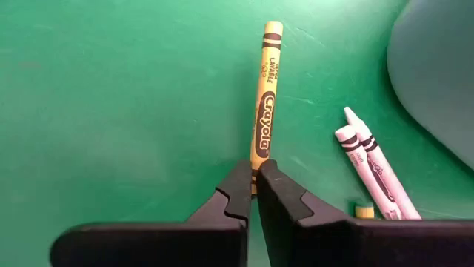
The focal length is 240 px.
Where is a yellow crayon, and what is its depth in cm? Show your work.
Location: (274, 26)
Opposite edges: (255, 194), (274, 21)
Size in the image = sqrt((274 - 255)^2 + (194 - 21)^2) = 174 px
Real size ≈ 7.4 cm
Depth = focal length * real size / size in the image = 240 * 7.4 / 174 = 10.2 cm
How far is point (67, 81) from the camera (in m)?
0.112
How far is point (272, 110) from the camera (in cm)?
10.5
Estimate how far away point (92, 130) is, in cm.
11.1
